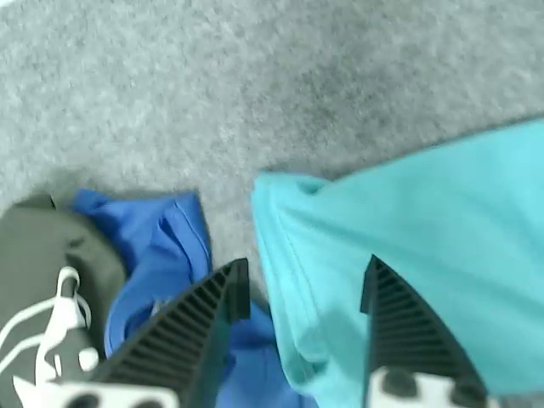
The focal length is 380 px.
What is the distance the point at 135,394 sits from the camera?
7.4cm

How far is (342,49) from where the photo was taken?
223 mm

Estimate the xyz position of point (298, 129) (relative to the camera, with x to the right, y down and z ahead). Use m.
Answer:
(0.017, -0.045, 0.229)

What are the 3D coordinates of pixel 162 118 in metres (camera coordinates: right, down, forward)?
(-0.068, -0.055, 0.244)

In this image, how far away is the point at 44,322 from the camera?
21.4 centimetres

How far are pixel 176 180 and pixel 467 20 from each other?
191 mm

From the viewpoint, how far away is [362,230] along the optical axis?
21.7 centimetres

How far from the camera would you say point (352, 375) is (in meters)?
0.204

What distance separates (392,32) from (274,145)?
0.301ft

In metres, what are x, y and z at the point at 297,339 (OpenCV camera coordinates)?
(0.016, 0.076, 0.218)

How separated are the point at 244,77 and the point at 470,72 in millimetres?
127

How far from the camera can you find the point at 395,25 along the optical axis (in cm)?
21.7

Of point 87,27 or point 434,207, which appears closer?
point 434,207

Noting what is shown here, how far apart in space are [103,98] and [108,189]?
60mm

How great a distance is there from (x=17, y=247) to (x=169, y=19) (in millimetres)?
163

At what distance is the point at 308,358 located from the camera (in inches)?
8.38

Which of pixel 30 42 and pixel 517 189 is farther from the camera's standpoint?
pixel 30 42

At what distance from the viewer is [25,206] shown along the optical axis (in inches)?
8.54

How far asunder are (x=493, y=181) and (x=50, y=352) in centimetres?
25.8

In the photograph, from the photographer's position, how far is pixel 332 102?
0.225m

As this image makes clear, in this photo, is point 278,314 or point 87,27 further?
point 87,27
